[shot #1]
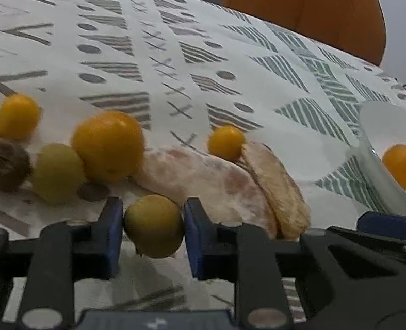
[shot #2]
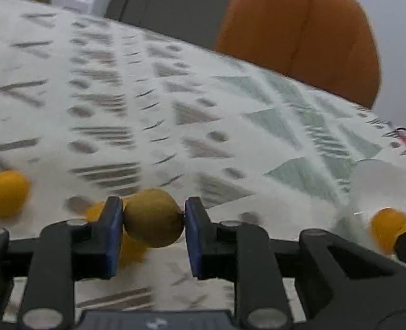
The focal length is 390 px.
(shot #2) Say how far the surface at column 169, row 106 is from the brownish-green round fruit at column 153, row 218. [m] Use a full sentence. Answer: From the surface at column 169, row 106 to the brownish-green round fruit at column 153, row 218 it is 0.225 m.
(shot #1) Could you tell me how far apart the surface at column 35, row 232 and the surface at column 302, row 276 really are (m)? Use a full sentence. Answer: Going straight from the surface at column 35, row 232 to the surface at column 302, row 276 covers 0.117 m.
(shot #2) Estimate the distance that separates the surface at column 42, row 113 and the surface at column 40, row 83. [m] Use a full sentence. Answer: distance from the surface at column 42, row 113 to the surface at column 40, row 83 is roughly 0.044 m
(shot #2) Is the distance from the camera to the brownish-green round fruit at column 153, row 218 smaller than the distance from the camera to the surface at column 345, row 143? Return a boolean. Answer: True
